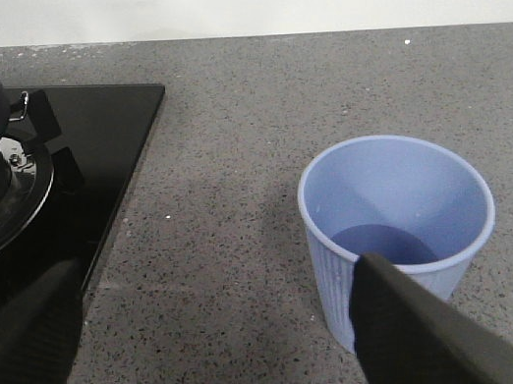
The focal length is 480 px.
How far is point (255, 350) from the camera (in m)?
0.280
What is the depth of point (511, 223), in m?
0.319
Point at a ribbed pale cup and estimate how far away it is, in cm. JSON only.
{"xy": [396, 231], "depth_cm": 27.2}
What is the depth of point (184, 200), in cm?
37.3
